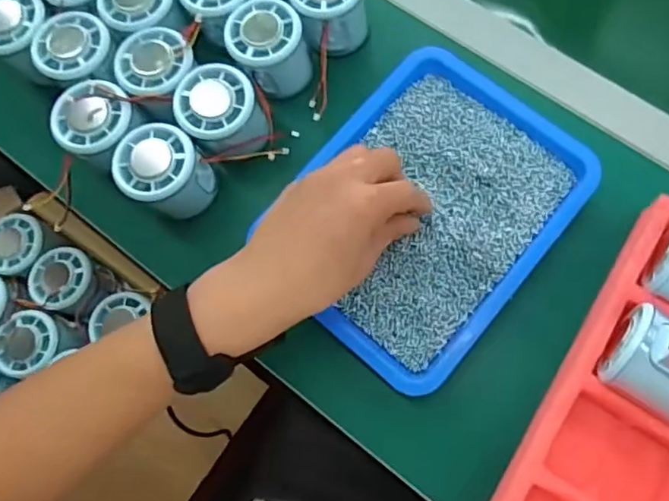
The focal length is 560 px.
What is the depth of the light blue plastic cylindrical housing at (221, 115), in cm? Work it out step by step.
Endpoints: (172, 112), (264, 113)
Real size: about 7.0 cm
Size in pixels = sqrt((264 - 172)^2 + (113 - 112)^2) = 92 px
Distance from the camera = focal length * real size / size in pixels = 560 * 7.0 / 92 = 42.6 cm
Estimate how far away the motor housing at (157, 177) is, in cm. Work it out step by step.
Endpoints: (116, 146), (217, 193)
Real size: about 8.2 cm
Size in pixels = sqrt((217 - 116)^2 + (193 - 146)^2) = 111 px
Distance from the camera = focal length * real size / size in pixels = 560 * 8.2 / 111 = 41.4 cm
